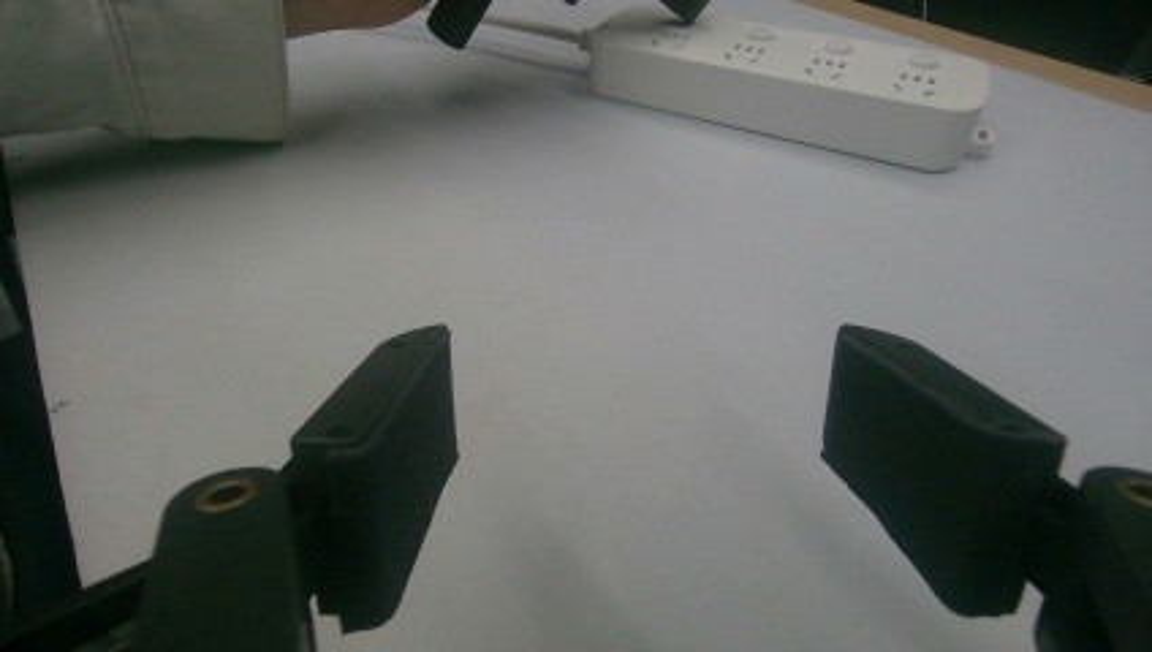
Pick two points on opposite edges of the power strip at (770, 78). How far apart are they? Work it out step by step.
True size ≈ 19.6 cm
Edges: (585, 41), (979, 120)
Apparent size = √((979 - 585)² + (120 - 41)²) = 402 px
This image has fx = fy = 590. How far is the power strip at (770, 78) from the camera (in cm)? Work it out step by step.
Distance from the camera = focal length × true size / apparent size = 590 × 19.6 / 402 = 28.8 cm
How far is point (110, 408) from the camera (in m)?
0.186
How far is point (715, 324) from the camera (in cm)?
21.3
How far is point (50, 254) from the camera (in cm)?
23.9
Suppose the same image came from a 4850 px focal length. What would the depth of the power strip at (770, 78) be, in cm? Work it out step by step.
Distance from the camera = focal length × true size / apparent size = 4850 × 19.6 / 402 = 236.5 cm
